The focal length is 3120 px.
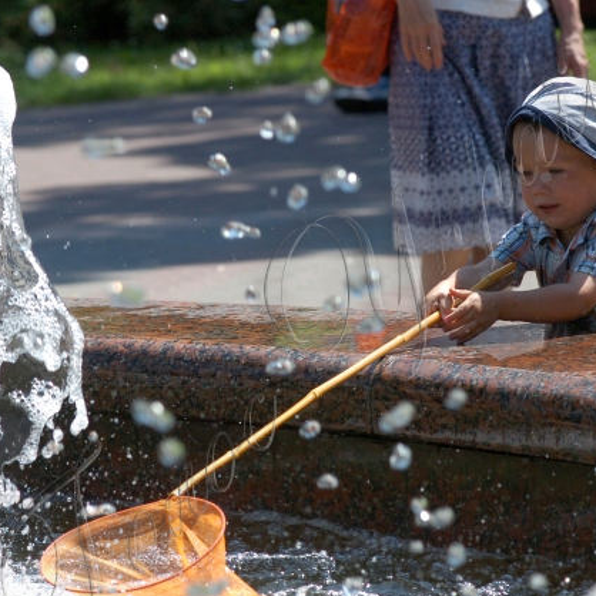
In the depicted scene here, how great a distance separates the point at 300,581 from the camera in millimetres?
5595

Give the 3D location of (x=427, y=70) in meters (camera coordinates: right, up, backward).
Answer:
(0.34, 0.61, -8.33)

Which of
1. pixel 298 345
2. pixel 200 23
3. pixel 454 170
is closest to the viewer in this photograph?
pixel 298 345

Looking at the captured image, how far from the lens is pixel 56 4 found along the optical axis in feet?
115

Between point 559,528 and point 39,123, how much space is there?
18895mm

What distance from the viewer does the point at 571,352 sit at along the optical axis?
19.1ft

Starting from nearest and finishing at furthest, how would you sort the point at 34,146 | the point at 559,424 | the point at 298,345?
the point at 559,424, the point at 298,345, the point at 34,146

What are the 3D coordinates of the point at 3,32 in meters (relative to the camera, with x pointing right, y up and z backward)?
(-3.34, 3.01, -35.42)

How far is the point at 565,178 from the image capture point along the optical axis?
6.28m

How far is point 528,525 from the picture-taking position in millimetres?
5549

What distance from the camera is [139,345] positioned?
6346mm

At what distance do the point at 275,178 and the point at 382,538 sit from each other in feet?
41.6

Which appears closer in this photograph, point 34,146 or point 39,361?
point 39,361

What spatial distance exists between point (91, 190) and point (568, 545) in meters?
12.6

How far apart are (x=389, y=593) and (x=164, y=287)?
7.07 m

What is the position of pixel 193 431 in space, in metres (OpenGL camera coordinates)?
(-0.21, -0.27, -6.32)

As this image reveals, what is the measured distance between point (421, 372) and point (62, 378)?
104cm

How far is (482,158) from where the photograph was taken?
27.7ft

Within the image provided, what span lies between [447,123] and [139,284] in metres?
4.38

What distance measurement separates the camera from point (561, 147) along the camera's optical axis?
6248 millimetres

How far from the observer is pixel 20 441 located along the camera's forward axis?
6.36 meters

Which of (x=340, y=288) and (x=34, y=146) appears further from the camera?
(x=34, y=146)

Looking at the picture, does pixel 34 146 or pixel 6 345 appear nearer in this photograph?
pixel 6 345
